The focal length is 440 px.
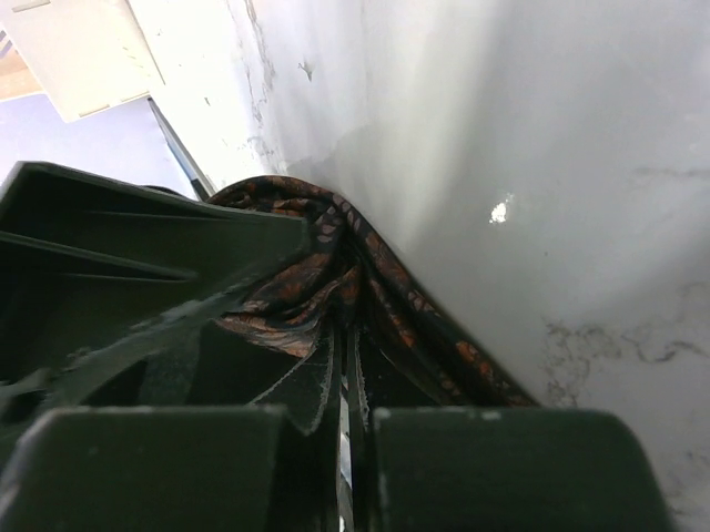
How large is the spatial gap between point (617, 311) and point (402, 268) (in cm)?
6.1

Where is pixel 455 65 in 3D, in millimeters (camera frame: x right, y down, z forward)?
(15, -30, 64)

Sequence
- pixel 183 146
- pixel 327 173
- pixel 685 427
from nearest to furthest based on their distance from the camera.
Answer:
pixel 685 427 < pixel 327 173 < pixel 183 146

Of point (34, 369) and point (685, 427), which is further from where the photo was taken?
point (34, 369)

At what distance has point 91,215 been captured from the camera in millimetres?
128

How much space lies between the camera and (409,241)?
0.105m

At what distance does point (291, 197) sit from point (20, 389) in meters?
0.089

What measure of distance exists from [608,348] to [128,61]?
0.420m

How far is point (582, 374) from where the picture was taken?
7.2 centimetres

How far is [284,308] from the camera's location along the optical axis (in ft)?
0.427

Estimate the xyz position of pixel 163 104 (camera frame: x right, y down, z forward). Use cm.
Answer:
(-21.6, -18.5, 49.1)

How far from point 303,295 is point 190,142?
1.172 feet

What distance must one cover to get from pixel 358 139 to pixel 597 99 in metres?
0.063

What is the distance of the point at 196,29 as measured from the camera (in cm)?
18.9

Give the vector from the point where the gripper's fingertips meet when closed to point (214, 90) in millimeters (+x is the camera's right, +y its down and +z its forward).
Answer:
(-68, -110, 69)

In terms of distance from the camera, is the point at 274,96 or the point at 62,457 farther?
the point at 274,96

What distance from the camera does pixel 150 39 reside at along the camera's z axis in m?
0.330

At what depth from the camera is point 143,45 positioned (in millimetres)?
363

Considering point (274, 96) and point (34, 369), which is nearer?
point (34, 369)

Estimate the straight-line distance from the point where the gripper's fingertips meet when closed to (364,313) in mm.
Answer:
16

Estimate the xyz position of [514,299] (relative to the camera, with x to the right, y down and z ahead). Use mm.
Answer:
(30, 6, 79)

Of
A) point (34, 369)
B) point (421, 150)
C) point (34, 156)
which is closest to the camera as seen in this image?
point (421, 150)

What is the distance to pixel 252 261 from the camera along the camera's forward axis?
122 mm

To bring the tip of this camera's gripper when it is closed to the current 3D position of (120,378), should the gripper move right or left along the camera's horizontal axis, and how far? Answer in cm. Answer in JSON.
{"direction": "left", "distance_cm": 6.2}

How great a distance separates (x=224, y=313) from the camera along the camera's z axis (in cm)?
12.0

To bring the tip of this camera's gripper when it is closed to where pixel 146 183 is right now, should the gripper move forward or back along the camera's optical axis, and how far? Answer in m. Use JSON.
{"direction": "forward", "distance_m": 0.602}

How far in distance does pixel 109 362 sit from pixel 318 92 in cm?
8.5
